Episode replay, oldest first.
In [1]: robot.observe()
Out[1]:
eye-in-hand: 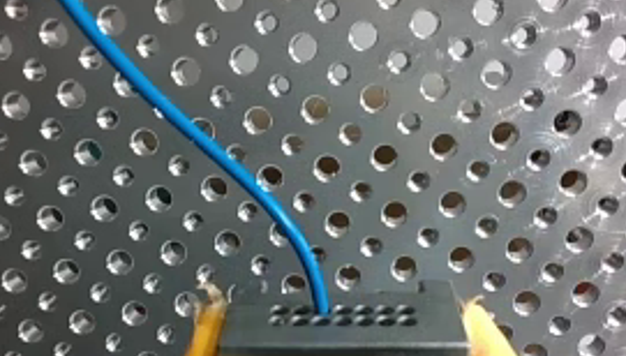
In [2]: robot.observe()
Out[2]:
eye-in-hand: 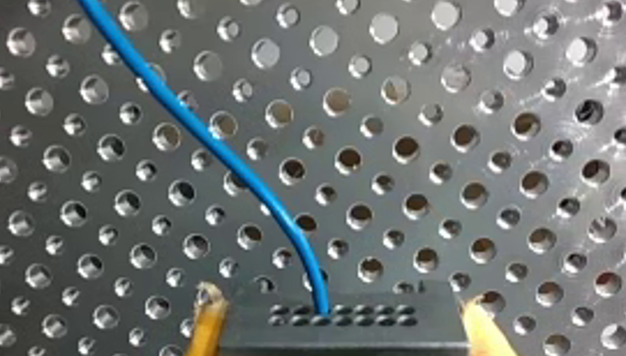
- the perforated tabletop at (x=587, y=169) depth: 24.0 cm.
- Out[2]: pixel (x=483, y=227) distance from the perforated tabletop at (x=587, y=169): 4.1 cm.
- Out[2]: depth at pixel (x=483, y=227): 24.1 cm.
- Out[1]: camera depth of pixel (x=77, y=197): 24.9 cm.
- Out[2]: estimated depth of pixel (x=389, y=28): 23.3 cm.
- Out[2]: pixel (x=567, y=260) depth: 24.3 cm.
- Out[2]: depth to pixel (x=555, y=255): 24.0 cm.
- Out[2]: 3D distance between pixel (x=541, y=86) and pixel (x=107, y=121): 14.7 cm.
